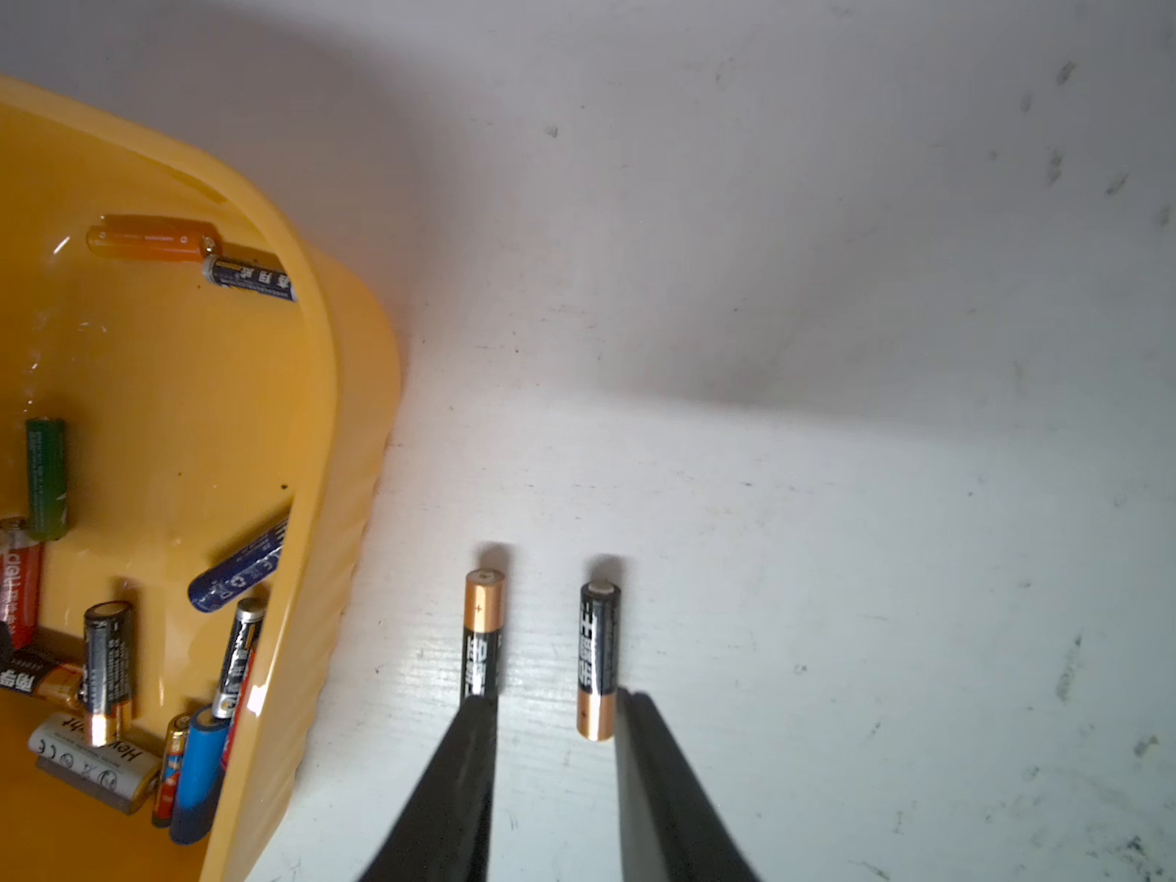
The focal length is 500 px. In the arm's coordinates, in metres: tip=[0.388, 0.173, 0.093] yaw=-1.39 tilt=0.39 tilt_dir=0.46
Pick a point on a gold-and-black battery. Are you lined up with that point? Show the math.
Gold-and-black battery: at (600, 598)
Where the gripper would land: (575, 572)
Offset right in the picture ≈ 0.008 m
Offset up in the picture ≈ -0.004 m
Picture right, in the arm's axes = (cos(yaw), sin(yaw)) = (cos(-1.39), sin(-1.39)) = (0.180, -0.984)
Picture up, in the arm's axes = (-sin(yaw), cos(yaw)) = (0.984, 0.180)
Move = offset right × picture right + offset up × picture up = 0.008 × (0.180, -0.984) + (-0.004) × (0.984, 0.180) = (-0.002, -0.009) m
New position = tip + move = (0.388, 0.173) + (-0.002, -0.009) = (0.386, 0.164) m
Distance to move = √((-0.002)² + (-0.009)²) = 0.009 m
Lined up (within 0.02 m)? 0.009 < 0.02, so yes
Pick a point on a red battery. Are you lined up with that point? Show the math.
Red battery: at (17, 601)
Where the gripper would land: (575, 572)
Offset right in the picture ≈ -0.214 m
Offset up in the picture ≈ -0.018 m
Picture right, in the arm's axes = (cos(yaw), sin(yaw)) = (cos(-1.39), sin(-1.39)) = (0.180, -0.984)
Picture up, in the arm's axes = (-sin(yaw), cos(yaw)) = (0.984, 0.180)
Move = offset right × picture right + offset up × picture up = -0.214 × (0.180, -0.984) + (-0.018) × (0.984, 0.180) = (-0.056, 0.207) m
New position = tip + move = (0.388, 0.173) + (-0.056, 0.207) = (0.332, 0.380) m
Distance to move = √((-0.056)² + 0.207²) = 0.214 m
Lined up (within 0.02 m)? 0.214 ≥ 0.02, so no
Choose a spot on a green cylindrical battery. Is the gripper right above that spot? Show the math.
Green cylindrical battery: at (42, 430)
Where the gripper would land: (575, 572)
Offset right in the picture ≈ -0.195 m
Offset up in the picture ≈ 0.045 m
Picture right, in the arm's axes = (cos(yaw), sin(yaw)) = (cos(-1.39), sin(-1.39)) = (0.180, -0.984)
Picture up, in the arm's axes = (-sin(yaw), cos(yaw)) = (0.984, 0.180)
Move = offset right × picture right + offset up × picture up = -0.195 × (0.180, -0.984) + 0.045 × (0.984, 0.180) = (0.009, 0.200) m
New position = tip + move = (0.388, 0.173) + (0.009, 0.200) = (0.397, 0.373) m
Distance to move = √(0.009² + 0.200²) = 0.200 m
Lined up (within 0.02 m)? 0.200 ≥ 0.02, so no
